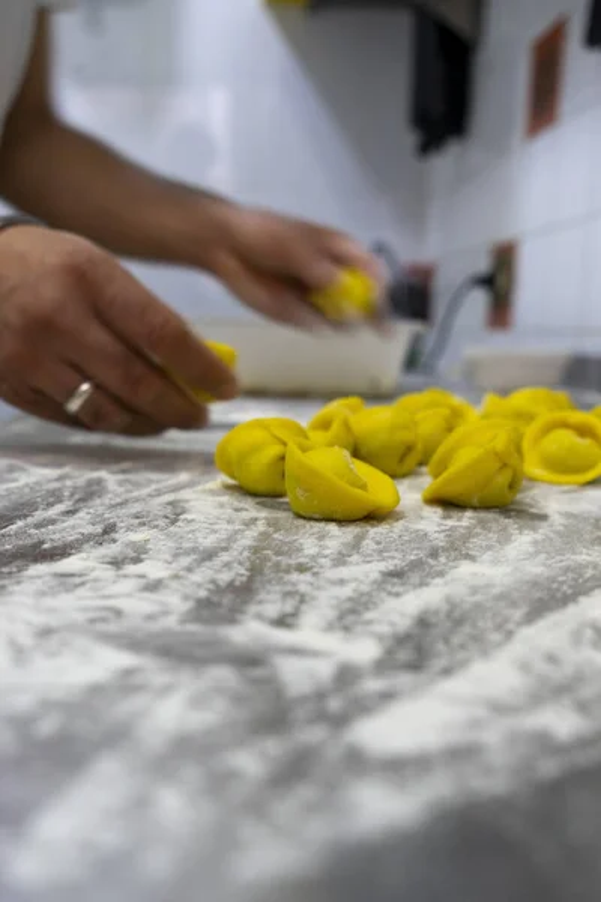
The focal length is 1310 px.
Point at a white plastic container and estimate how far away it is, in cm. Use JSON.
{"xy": [314, 357], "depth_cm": 134.8}
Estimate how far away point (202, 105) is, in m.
2.02
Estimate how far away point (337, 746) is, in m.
0.58
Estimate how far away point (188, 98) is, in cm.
201.8
